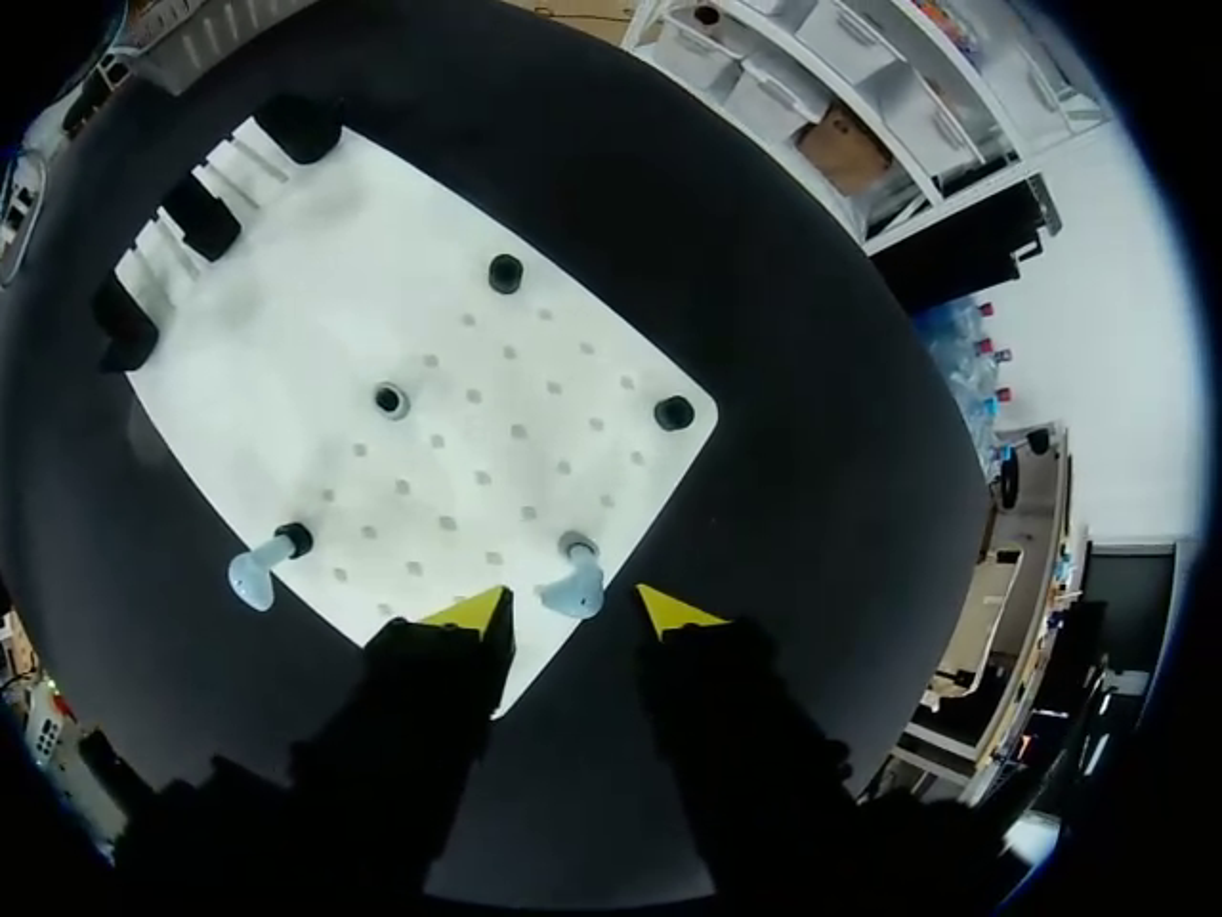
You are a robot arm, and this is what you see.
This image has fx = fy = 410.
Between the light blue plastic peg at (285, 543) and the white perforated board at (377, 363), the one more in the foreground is the light blue plastic peg.
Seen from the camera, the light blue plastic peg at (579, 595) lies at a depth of 0.107 metres.
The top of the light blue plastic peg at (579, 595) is 0.040 metres above the table.
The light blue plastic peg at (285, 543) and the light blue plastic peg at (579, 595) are 0.095 metres apart.
